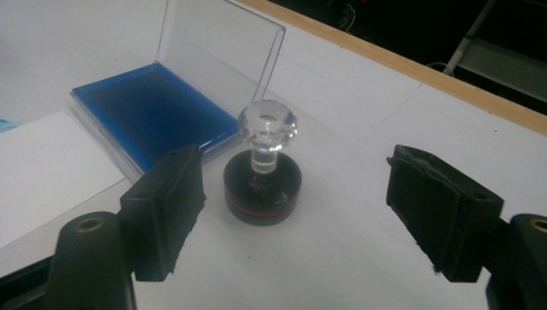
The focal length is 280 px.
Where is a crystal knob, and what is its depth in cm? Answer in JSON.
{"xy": [268, 122], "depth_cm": 15.5}
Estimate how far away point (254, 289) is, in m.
0.160
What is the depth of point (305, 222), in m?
0.194
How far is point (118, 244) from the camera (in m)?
0.056
